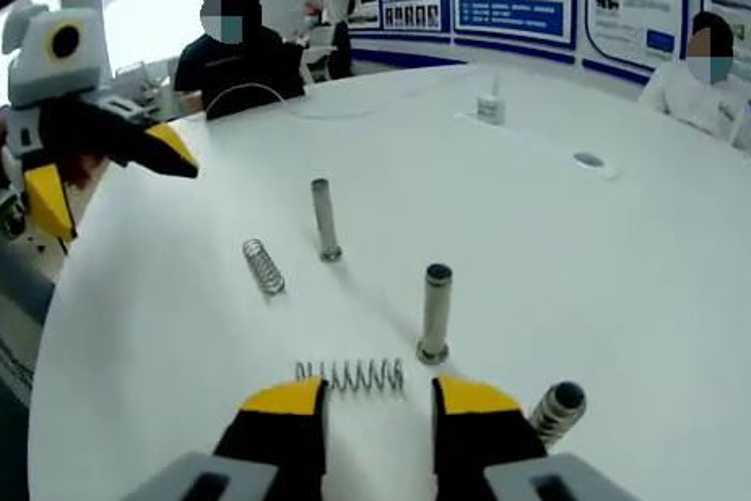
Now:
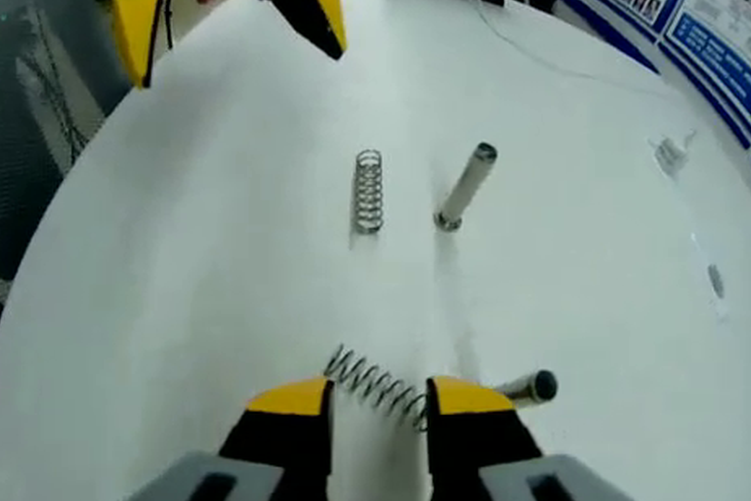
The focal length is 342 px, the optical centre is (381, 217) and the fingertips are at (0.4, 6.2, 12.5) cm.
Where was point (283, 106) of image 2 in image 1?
[175, 241]
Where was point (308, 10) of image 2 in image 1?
[161, 153]
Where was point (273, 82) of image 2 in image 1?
[159, 227]
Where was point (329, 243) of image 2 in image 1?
[253, 312]
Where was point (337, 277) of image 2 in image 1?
[270, 331]
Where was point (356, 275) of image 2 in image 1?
[283, 323]
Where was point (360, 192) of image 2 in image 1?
[258, 272]
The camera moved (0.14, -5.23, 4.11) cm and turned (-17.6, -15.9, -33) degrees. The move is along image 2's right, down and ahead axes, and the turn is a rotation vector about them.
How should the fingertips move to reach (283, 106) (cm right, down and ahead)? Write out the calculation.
In image 1: (175, 241)
Lens distortion: too large to triangulate
Estimated depth ≈ 23.6 cm
Right of the camera ≈ -7.2 cm
Down from the camera ≈ -8.2 cm
Offset = (right, down, depth) − fingertips = (-7.2, -8.2, 23.6) − (0.4, 6.2, 12.5) = (-7.6, -14.4, 11.1) cm
Between the fingers? no
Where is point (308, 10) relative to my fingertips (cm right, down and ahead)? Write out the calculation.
In image 1: (161, 153)
Lens distortion: too large to triangulate
Estimated depth ≈ 13.6 cm
Right of the camera ≈ -3.4 cm
Down from the camera ≈ -9.7 cm
Offset = (right, down, depth) − fingertips = (-3.4, -9.7, 13.6) − (0.4, 6.2, 12.5) = (-3.8, -15.9, 1.1) cm
Between the fingers? no
